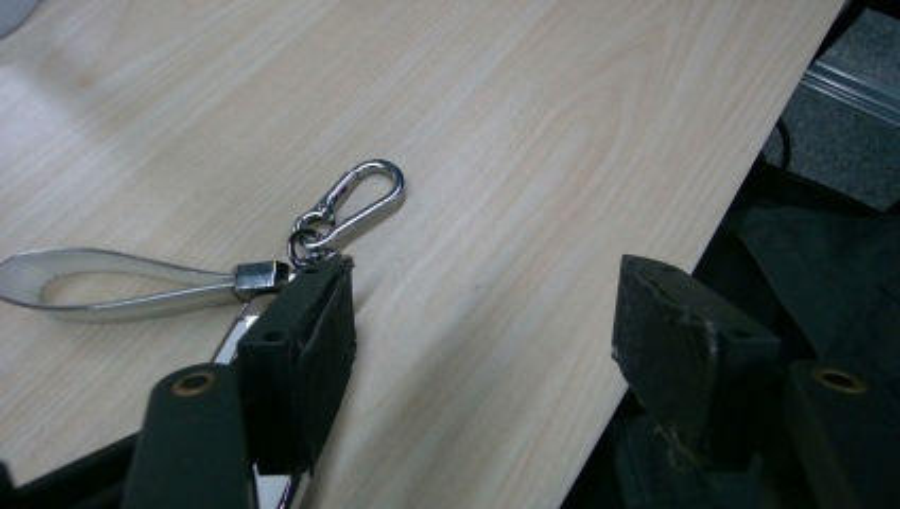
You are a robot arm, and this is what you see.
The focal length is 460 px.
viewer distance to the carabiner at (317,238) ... 16.1 centimetres
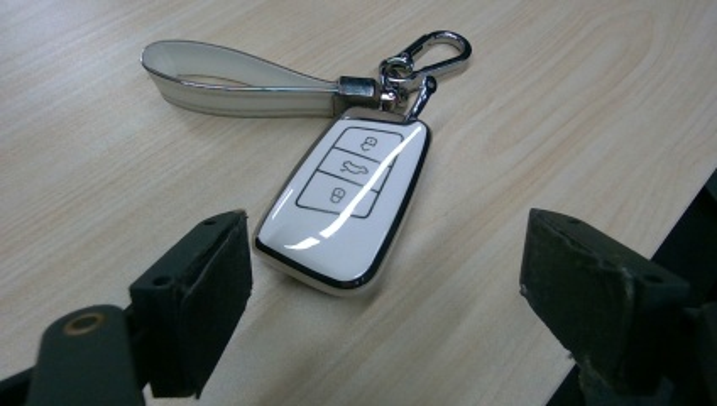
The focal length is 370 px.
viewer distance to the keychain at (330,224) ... 11.1 centimetres
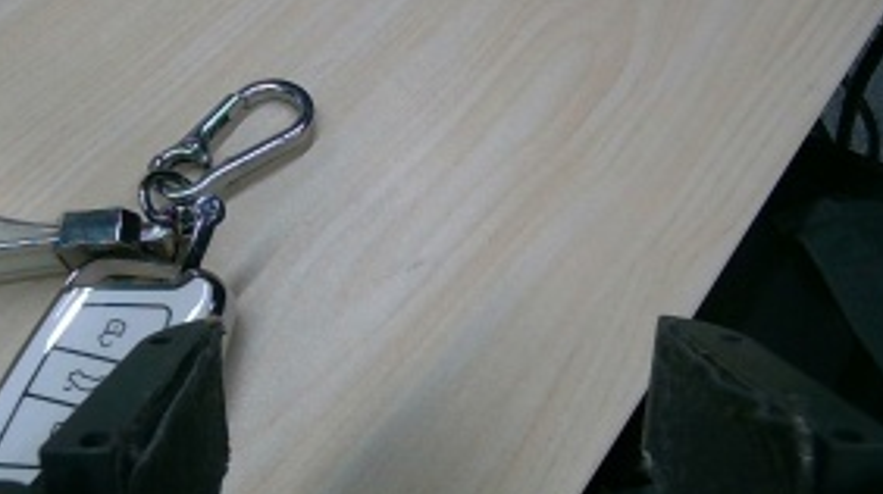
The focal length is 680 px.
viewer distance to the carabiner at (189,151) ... 16.3 centimetres
